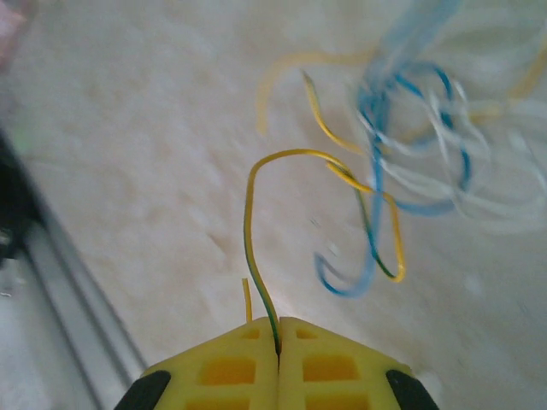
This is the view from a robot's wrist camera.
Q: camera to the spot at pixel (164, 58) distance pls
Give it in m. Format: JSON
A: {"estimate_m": 0.238}
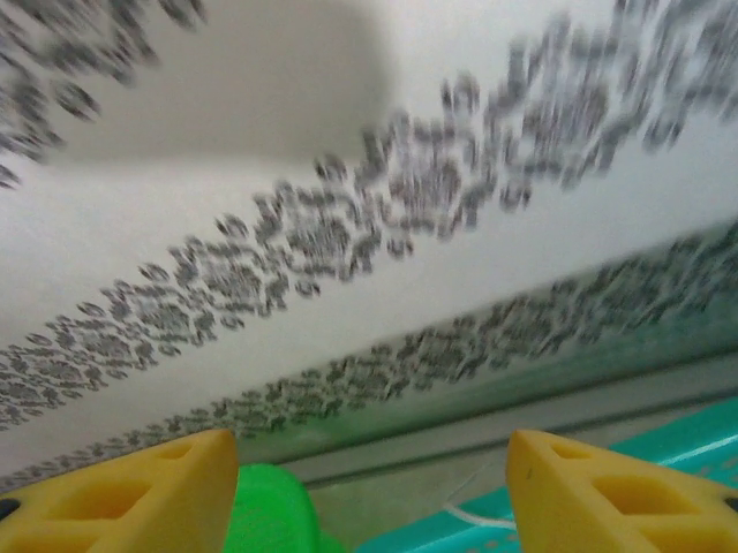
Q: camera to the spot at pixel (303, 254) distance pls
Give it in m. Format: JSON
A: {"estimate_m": 0.228}
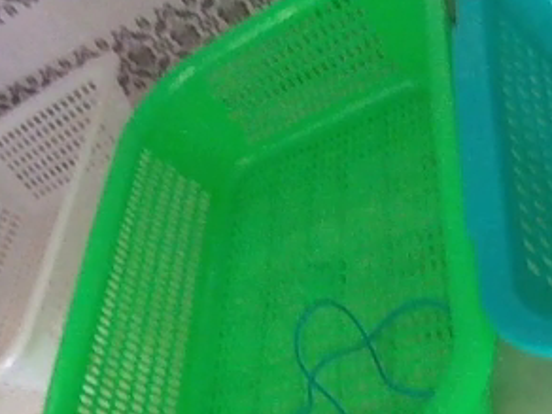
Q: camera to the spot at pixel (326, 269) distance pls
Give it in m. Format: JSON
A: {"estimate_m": 0.496}
